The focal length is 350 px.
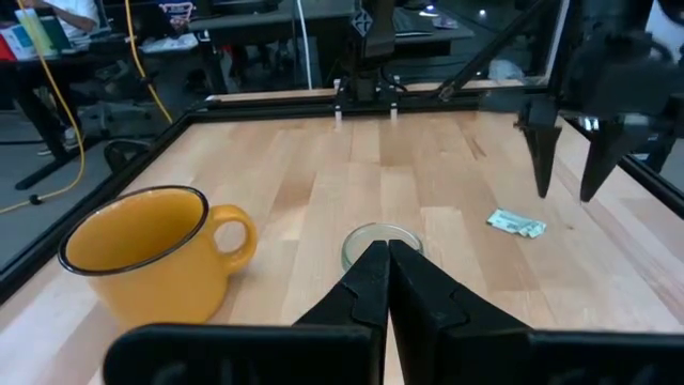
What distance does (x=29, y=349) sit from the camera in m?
0.31

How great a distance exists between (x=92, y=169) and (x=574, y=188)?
299.0 cm

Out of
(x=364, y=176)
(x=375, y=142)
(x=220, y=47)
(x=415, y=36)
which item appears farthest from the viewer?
(x=220, y=47)

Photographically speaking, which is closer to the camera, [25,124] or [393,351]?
[393,351]

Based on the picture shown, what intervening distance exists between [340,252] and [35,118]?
3.16 m

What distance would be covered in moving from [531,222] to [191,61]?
2.29m

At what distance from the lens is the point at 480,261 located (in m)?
0.36

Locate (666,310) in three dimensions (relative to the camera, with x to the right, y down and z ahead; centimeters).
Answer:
(27.7, 9.9, 29.7)

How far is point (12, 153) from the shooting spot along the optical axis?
288.5cm

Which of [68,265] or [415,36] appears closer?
[68,265]

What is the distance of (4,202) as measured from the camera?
2228 millimetres

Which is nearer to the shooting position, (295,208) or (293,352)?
(293,352)

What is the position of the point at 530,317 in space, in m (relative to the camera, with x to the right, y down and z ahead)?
(0.162, 0.105, 0.300)

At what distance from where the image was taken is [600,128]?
321 millimetres

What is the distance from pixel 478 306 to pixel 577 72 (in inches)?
11.94

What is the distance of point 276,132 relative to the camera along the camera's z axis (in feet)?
2.20

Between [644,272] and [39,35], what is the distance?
261.9 cm

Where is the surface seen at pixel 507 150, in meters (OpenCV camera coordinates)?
(0.256, -0.073, 0.547)

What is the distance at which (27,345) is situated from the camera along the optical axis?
0.31 metres

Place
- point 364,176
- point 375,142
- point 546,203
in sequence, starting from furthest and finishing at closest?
1. point 375,142
2. point 364,176
3. point 546,203

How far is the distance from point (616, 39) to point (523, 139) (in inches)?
12.50

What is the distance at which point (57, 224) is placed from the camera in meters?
0.43

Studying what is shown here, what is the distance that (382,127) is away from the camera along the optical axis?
25.67 inches
